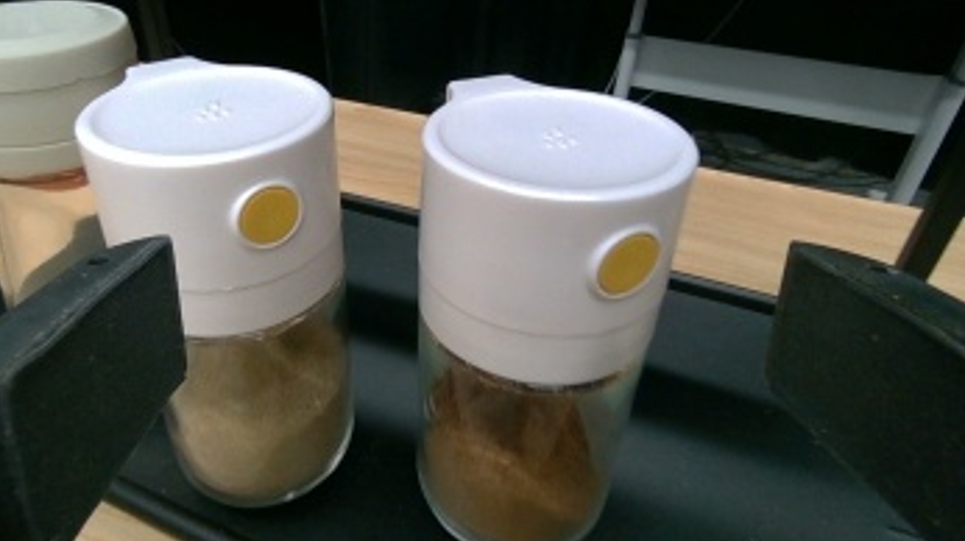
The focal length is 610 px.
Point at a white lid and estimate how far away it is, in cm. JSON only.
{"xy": [559, 165], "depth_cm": 12.2}
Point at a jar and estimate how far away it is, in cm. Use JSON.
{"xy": [12, 62], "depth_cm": 15.5}
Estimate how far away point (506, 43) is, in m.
2.03
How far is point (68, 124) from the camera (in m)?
0.17
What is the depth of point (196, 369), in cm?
15.7
